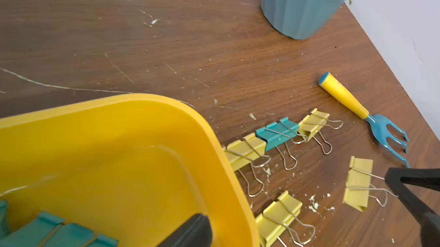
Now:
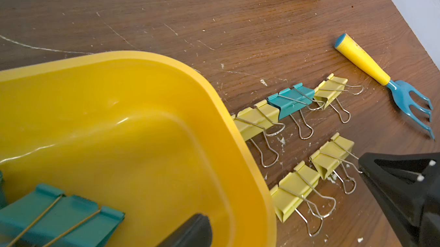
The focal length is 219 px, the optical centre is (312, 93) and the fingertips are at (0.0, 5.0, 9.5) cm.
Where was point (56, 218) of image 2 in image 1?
[55, 245]
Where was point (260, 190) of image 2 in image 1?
[246, 218]
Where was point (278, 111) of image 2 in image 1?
[264, 143]
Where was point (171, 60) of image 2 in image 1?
[172, 101]
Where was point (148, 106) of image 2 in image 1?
[146, 139]
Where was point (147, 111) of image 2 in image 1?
[145, 144]
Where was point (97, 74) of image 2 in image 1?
[106, 113]
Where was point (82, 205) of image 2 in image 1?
[80, 233]
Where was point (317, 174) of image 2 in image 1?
[300, 203]
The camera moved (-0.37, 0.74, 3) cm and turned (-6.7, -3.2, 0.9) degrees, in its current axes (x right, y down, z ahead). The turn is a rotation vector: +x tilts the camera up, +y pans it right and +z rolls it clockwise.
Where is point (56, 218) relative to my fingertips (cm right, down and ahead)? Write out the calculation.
Same point in image 1: (55, 245)
Lens distortion: small
Without the rotation = (55, 245) rotated by (6.7, 3.2, -0.9) degrees = (100, 206)
Shift in x = 100 − 56 = 44 px
Pixels from centre = 100 − 312 = -212 px
Depth = (focal length × move right − pixels from centre × move ahead) / shift = (219 × (-0.37) − (-212) × 3) / 44 = (-81.03 − (-636)) / 44 = 554.97 / 44 = 12.6 cm
Right of the camera ≈ -14.9 cm
Down from the camera ≈ 6.7 cm
Offset = (right, down, depth) − fingertips = (-14.9, 6.7, 12.6) − (0.0, 5.0, 9.5) = (-14.9, 1.7, 3.1) cm
Would the fingertips close on that exact spot? no
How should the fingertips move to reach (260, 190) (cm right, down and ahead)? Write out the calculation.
Same point in image 1: (246, 218)
Lens distortion: small
Without the rotation = (246, 218) rotated by (6.7, 3.2, -0.9) degrees = (264, 185)
Shift in y = 185 − 190 = -5 px, too small to triangulate
Depth ≈ 14.1 cm
Right of the camera ≈ -3.4 cm
Down from the camera ≈ 5.8 cm
Offset = (right, down, depth) − fingertips = (-3.4, 5.8, 14.1) − (0.0, 5.0, 9.5) = (-3.4, 0.8, 4.6) cm
Would the fingertips close on that exact spot? no
